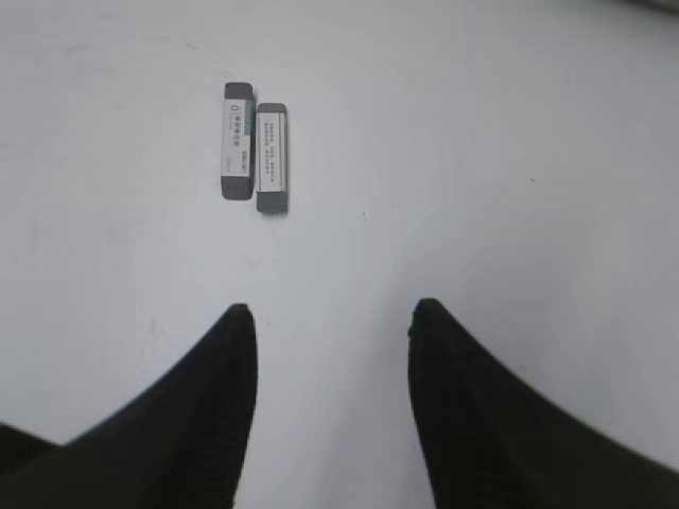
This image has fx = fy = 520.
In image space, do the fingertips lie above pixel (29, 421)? Yes.
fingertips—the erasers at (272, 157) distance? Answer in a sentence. The distance separating the erasers at (272, 157) from the fingertips is 16.3 cm.
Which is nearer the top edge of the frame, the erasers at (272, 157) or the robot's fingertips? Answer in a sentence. The erasers at (272, 157) is closer to the top edge than the robot's fingertips.
